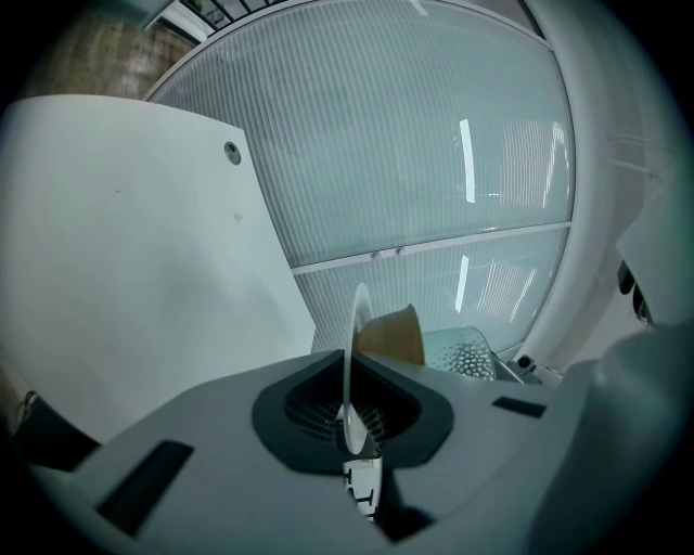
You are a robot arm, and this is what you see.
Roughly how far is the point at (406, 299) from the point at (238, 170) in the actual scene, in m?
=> 0.821 metres.
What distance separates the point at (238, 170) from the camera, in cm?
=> 34.9 centimetres.
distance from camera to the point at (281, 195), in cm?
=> 55.2 centimetres.
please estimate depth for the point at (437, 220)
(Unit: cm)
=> 58.7 centimetres.
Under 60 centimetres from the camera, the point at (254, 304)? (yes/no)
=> Yes.
